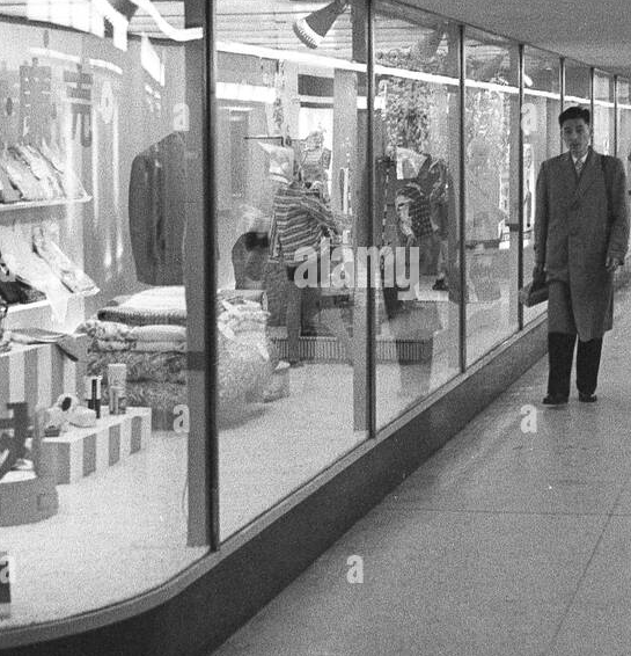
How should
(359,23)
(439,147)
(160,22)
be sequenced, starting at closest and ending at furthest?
(160,22), (359,23), (439,147)

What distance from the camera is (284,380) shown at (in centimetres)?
919

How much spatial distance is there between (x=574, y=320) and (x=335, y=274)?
3.44 metres

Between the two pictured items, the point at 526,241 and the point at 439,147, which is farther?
the point at 526,241

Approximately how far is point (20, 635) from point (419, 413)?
5.40 meters

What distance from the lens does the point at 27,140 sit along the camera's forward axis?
7.07 metres

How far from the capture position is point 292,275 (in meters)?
9.46

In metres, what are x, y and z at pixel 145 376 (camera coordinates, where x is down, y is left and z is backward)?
(0.18, 0.65, -7.39)

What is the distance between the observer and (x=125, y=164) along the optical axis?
732cm

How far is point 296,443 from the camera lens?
8966 millimetres

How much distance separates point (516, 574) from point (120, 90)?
275cm

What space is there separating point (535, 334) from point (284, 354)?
23.4 feet

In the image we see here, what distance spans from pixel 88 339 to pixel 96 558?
0.91m

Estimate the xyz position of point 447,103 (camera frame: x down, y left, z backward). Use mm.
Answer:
(-1472, -867, -12699)

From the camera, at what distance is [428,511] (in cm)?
974

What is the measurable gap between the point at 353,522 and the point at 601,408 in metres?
4.41

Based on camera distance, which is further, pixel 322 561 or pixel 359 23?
pixel 359 23

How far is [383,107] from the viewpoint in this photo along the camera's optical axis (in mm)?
11163

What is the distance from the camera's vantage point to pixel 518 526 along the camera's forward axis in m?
9.34

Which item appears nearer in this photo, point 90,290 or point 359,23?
point 90,290

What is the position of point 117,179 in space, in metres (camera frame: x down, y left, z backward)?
(-0.56, 0.75, -7.32)

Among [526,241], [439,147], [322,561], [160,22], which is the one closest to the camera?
[160,22]

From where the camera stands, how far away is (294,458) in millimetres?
8857
